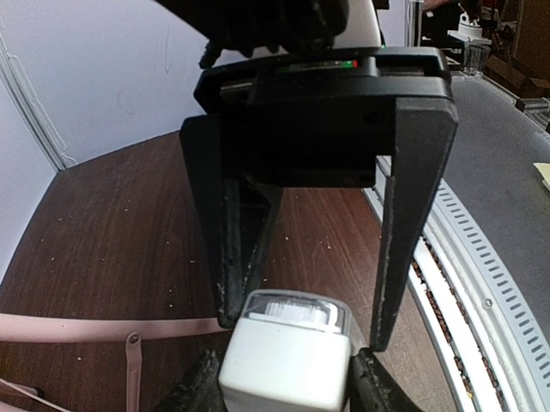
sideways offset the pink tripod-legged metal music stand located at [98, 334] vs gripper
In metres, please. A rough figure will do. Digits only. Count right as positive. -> -0.11
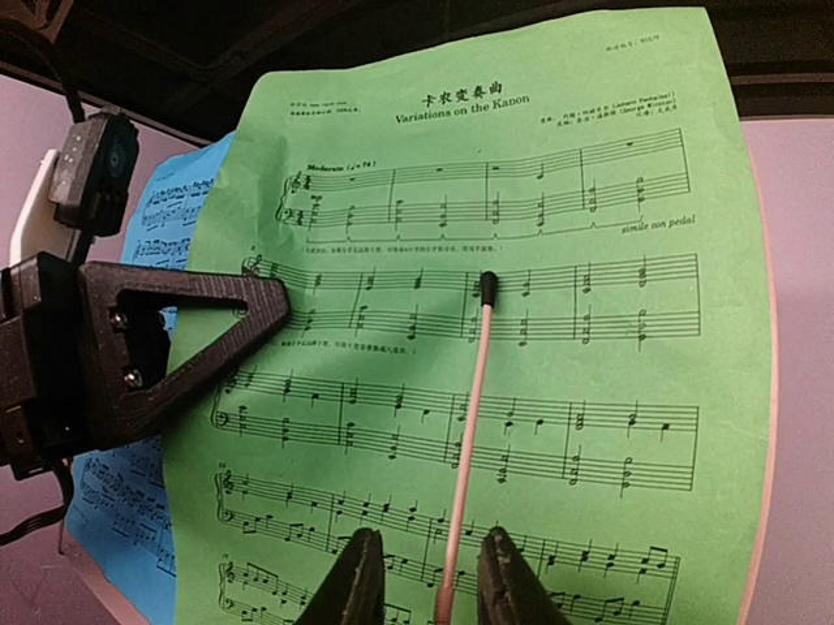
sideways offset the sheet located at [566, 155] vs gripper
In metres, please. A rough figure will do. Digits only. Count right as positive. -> 0.05
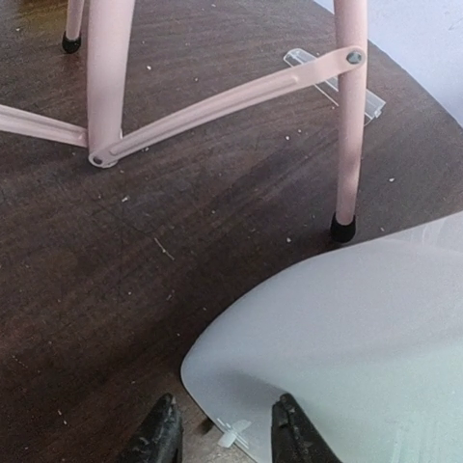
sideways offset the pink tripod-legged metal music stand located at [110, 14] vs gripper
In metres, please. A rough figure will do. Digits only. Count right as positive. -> -0.05
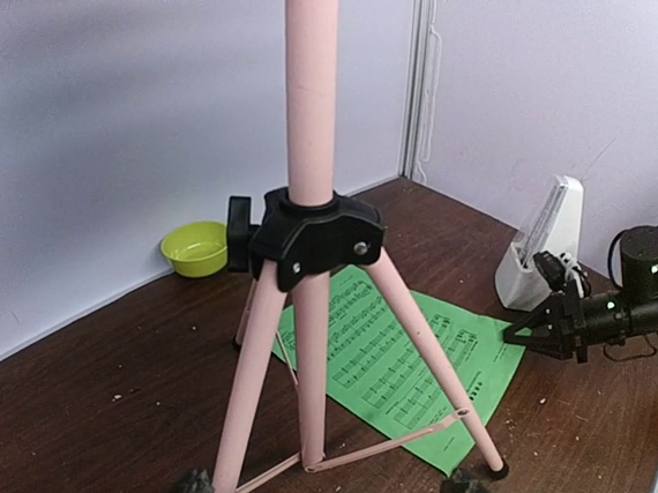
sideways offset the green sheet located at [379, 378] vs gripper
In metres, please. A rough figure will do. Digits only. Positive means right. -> 0.06
